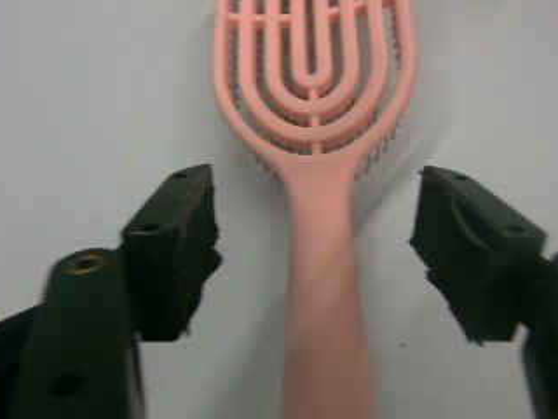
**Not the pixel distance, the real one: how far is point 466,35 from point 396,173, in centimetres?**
7.9 cm

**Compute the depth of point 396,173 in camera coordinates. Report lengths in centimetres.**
15.8 cm

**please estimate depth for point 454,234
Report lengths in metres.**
0.086 m

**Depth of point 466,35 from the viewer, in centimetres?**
17.4 cm

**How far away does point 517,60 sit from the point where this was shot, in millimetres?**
167 mm

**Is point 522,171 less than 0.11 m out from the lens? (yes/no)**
no

